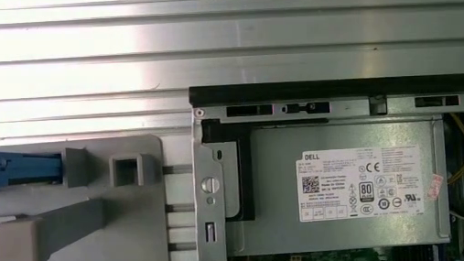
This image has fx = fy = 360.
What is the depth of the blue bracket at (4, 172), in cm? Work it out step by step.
True size ≈ 2.3 cm
Edges: (4, 153), (5, 186)
Size in the image = √((5 − 4)² + (186 − 153)²) = 33 px
Distance from the camera = focal length × true size / size in the image = 360 × 2.3 / 33 = 25.1 cm
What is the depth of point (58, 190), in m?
0.36
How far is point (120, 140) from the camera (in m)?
0.37
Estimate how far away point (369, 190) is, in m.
0.22
